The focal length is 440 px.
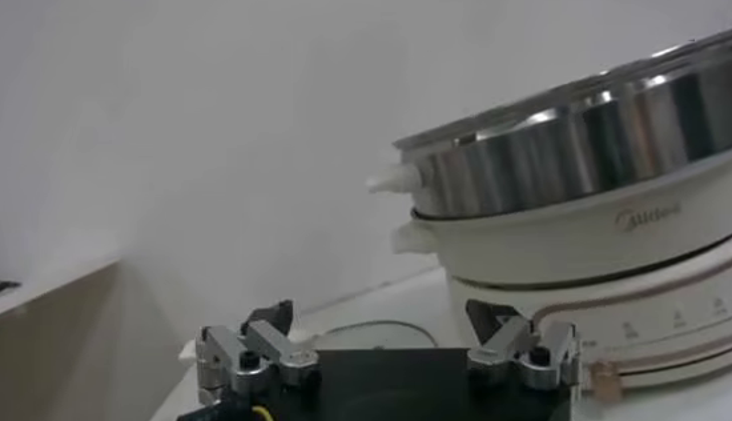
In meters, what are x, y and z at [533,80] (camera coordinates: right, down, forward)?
(0.272, -0.211, 0.713)

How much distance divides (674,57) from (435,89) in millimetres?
462

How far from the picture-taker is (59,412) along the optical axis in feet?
2.521

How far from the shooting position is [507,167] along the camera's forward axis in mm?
301

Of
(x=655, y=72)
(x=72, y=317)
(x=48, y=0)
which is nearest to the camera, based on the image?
(x=655, y=72)

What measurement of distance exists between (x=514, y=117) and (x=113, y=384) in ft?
2.659

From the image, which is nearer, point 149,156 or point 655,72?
point 655,72

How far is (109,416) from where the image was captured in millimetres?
772

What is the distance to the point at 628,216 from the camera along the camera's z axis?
27.2 cm

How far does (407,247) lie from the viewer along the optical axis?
0.409 meters

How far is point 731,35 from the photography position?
27.3cm

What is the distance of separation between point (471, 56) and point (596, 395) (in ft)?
1.827

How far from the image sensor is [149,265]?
0.738 m

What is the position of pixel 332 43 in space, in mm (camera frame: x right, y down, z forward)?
(-55, -268, 697)

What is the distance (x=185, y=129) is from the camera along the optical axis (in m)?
0.710

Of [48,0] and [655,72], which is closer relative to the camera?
[655,72]

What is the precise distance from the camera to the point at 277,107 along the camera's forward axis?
27.87 inches

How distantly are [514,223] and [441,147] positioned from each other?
0.264ft

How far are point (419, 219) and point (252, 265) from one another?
0.433m

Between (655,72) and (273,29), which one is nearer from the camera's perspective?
(655,72)

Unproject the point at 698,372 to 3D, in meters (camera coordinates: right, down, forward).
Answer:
(0.208, 0.101, 0.276)

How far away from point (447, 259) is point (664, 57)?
0.209 meters

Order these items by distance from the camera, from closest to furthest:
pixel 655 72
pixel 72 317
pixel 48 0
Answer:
1. pixel 655 72
2. pixel 48 0
3. pixel 72 317
